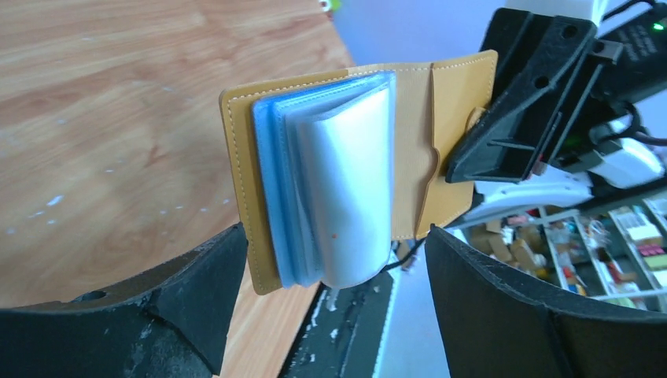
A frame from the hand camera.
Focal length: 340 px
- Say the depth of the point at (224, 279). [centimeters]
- Approximately 11.6 centimeters.
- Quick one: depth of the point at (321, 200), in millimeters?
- Approximately 143 millimeters.
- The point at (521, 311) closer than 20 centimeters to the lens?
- Yes.
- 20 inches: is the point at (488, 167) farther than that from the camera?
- No.
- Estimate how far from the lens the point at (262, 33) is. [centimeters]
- Approximately 44.4 centimeters.
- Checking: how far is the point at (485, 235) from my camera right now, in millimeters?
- Approximately 3885 millimeters.
